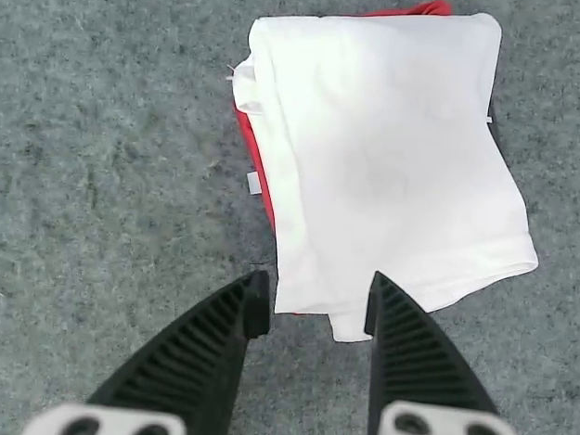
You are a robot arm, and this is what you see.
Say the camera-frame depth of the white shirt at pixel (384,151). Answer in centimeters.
22.3
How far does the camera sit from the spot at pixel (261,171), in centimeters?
25.3
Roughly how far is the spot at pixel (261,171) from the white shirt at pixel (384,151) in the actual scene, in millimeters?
75
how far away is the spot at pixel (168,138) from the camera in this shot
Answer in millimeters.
279
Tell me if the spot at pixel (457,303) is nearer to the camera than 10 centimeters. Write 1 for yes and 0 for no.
0
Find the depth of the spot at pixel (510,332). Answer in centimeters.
30.7
